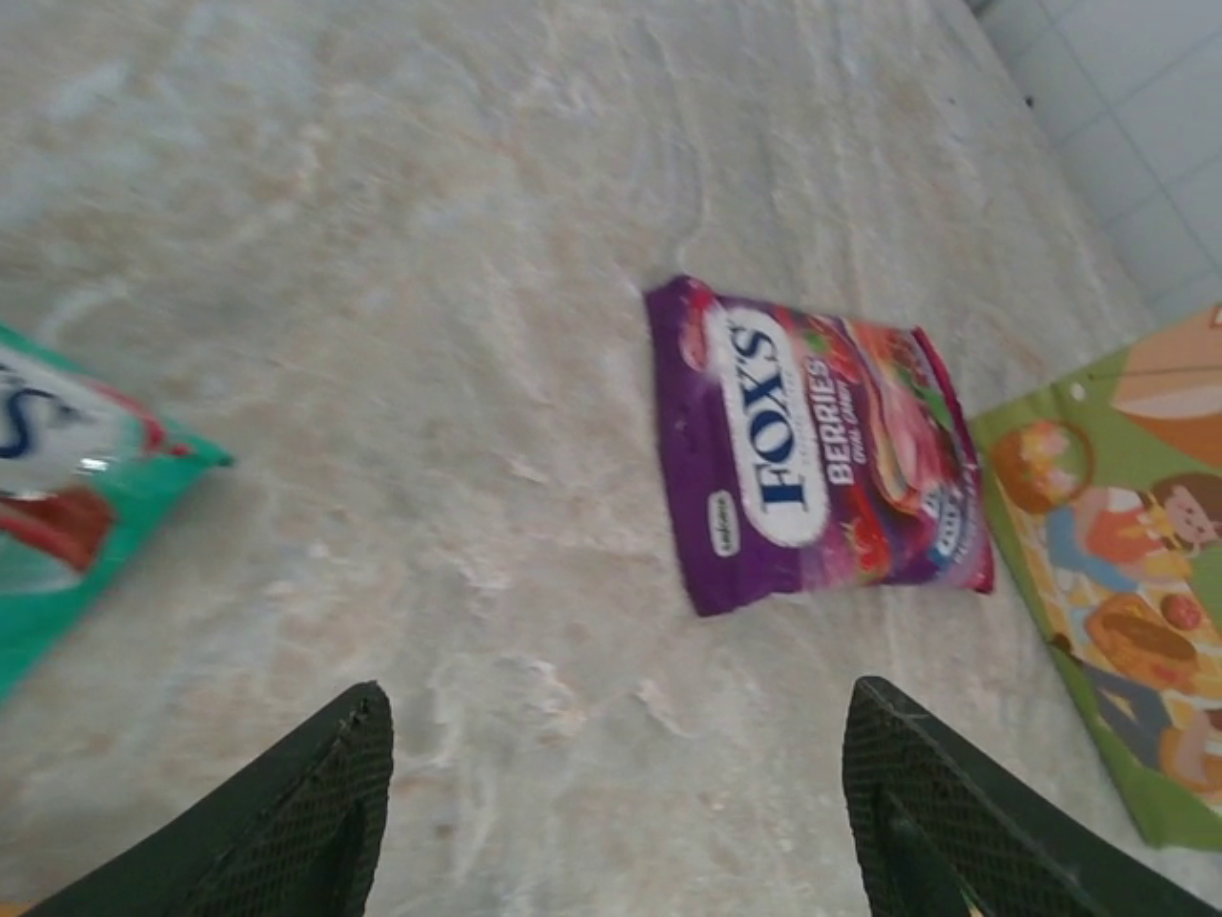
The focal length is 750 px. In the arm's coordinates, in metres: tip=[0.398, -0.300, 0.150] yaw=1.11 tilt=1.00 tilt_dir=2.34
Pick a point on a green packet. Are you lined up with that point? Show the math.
Green packet: pixel (96, 469)
Spot straight below the gripper: (386, 768)
Error right in the image: about -0.085 m
Error up in the image: about 0.067 m
Image right, in the arm's axes = (cos(yaw), sin(yaw)) = (cos(1.11), sin(1.11)) = (0.445, 0.896)
Image up, in the arm's axes = (-sin(yaw), cos(yaw)) = (-0.896, 0.445)
Move = error right * image right + error up * image up = -0.085 * (0.445, 0.896) + 0.067 * (-0.896, 0.445) = (-0.098, -0.046) m
New position = tip + move = (0.398, -0.300) + (-0.098, -0.046) = (0.300, -0.346) m
Length of the move = sqrt((-0.098)^2 + (-0.046)^2) = 0.108 m
Lined up (within 0.02 m)? 0.108 >= 0.02, so no
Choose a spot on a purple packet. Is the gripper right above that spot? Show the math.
Purple packet: pixel (821, 469)
Spot straight below the gripper: (386, 768)
Error right in the image: about 0.142 m
Error up in the image: about 0.106 m
Image right, in the arm's axes = (cos(yaw), sin(yaw)) = (cos(1.11), sin(1.11)) = (0.445, 0.896)
Image up, in the arm's axes = (-sin(yaw), cos(yaw)) = (-0.896, 0.445)
Move = error right * image right + error up * image up = 0.142 * (0.445, 0.896) + 0.106 * (-0.896, 0.445) = (-0.032, 0.174) m
New position = tip + move = (0.398, -0.300) + (-0.032, 0.174) = (0.366, -0.126) m
Length of the move = sqrt((-0.032)^2 + 0.174^2) = 0.177 m
Lined up (within 0.02 m)? 0.177 >= 0.02, so no
